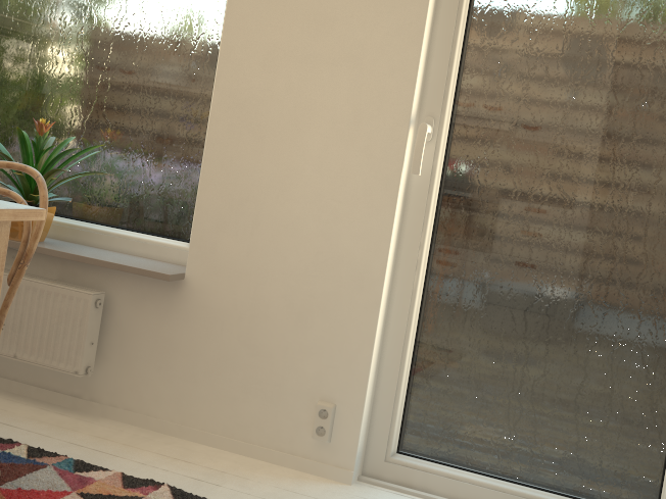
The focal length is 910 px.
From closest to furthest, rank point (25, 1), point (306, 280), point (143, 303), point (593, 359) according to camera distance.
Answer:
1. point (593, 359)
2. point (306, 280)
3. point (143, 303)
4. point (25, 1)

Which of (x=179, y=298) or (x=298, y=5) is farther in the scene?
(x=179, y=298)

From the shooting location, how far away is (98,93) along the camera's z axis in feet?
10.8

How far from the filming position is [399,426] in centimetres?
286

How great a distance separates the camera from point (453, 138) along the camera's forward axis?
2774 millimetres

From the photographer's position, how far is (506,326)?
2.74m

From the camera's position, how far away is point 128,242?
10.6ft

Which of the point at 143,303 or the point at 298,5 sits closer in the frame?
the point at 298,5

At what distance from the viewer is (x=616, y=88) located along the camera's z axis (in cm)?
259

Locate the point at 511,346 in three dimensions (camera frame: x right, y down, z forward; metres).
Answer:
(0.54, 0.29, 2.74)

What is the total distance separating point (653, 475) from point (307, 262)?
1196 mm

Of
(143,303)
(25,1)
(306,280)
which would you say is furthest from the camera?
(25,1)

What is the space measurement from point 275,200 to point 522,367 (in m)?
0.92

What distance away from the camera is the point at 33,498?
93.5 inches

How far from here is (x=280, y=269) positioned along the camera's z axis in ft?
9.42

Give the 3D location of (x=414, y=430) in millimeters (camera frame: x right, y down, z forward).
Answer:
(255, 563, 2858)

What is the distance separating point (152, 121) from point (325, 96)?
2.44 ft

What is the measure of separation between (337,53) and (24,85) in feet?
4.32

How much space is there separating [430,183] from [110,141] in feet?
4.00

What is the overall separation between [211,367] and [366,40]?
115 cm

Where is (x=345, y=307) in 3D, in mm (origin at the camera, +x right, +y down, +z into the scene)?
(40, 178, 2799)

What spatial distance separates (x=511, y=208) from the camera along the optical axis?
107 inches

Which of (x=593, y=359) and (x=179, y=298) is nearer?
(x=593, y=359)
